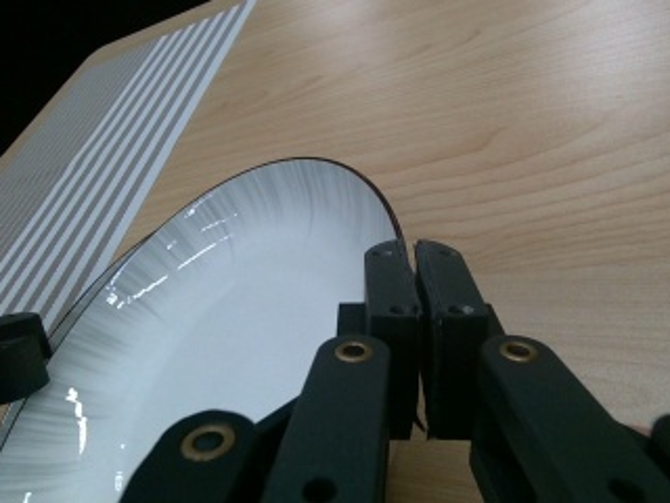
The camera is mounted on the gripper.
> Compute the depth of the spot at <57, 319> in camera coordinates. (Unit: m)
approximately 0.310m
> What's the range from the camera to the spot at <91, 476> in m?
approximately 0.191m
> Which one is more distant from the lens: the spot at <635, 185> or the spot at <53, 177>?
the spot at <53, 177>
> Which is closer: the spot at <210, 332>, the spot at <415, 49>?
the spot at <210, 332>
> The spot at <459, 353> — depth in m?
approximately 0.076m
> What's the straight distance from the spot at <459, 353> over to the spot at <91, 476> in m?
approximately 0.181m
